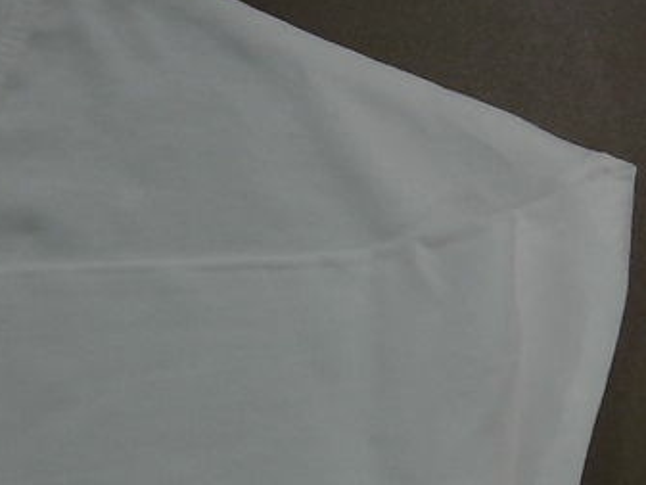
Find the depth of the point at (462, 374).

about 23.9 centimeters

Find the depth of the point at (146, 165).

about 25.9 centimeters

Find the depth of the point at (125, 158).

about 25.9 centimeters

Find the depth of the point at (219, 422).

about 23.6 centimeters

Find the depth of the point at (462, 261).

about 24.8 centimeters

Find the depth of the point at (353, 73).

about 26.6 centimeters

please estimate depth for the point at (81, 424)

about 23.7 centimeters

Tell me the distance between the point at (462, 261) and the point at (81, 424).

about 11.2 centimeters

